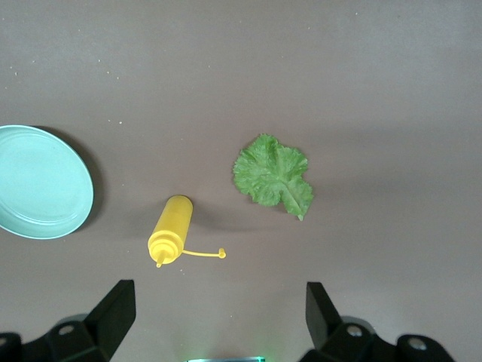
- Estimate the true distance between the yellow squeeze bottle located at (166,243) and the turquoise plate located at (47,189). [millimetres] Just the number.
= 276
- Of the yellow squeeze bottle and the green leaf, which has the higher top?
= yellow squeeze bottle
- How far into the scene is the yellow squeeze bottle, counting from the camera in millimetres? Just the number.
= 379
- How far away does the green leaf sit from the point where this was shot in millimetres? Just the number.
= 493
